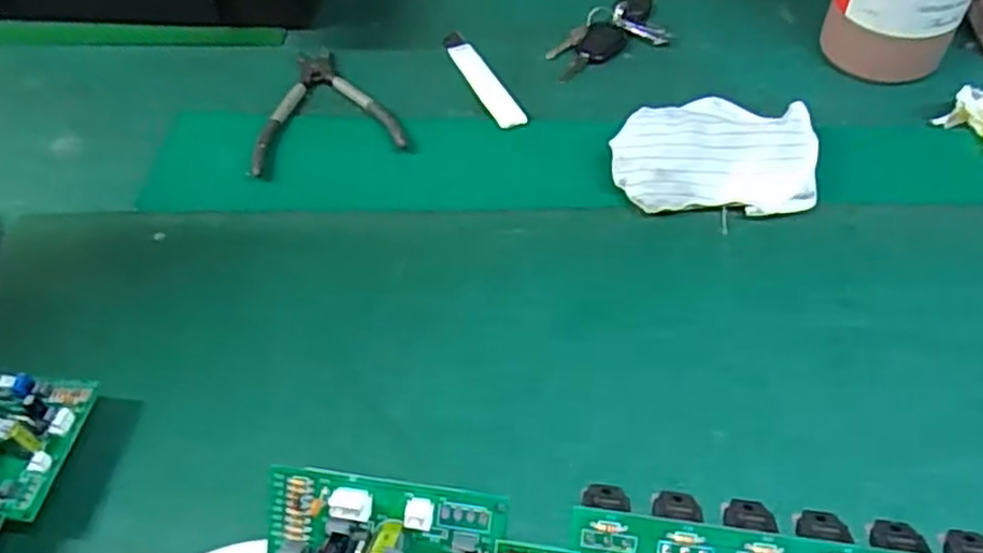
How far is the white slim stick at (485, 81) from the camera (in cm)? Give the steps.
Edges: (447, 35), (517, 126)
Real size across the line of sight: about 9.1 cm
Size in pixels = sqrt((517 - 447)^2 + (126 - 35)^2) = 115 px
Focal length: about 740 px
Depth = focal length * real size / size in pixels = 740 * 9.1 / 115 = 58.6 cm
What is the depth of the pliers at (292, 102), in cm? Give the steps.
Edges: (254, 145), (409, 144)
Real size across the line of sight: about 12.0 cm
Size in pixels = sqrt((409 - 254)^2 + (145 - 144)^2) = 155 px
Depth = focal length * real size / size in pixels = 740 * 12.0 / 155 = 57.3 cm
